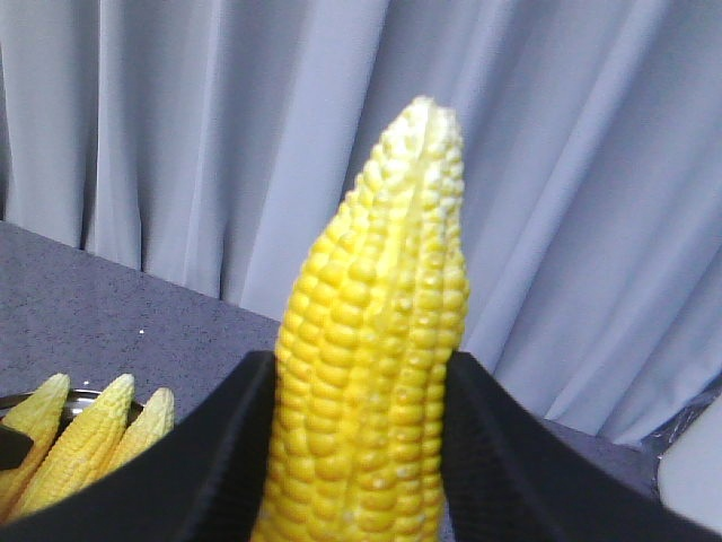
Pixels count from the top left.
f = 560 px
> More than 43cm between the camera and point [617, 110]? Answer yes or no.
Yes
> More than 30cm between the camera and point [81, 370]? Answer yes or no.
Yes
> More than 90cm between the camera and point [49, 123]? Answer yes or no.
No
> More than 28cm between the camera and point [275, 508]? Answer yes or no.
No
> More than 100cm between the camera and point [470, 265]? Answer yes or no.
No
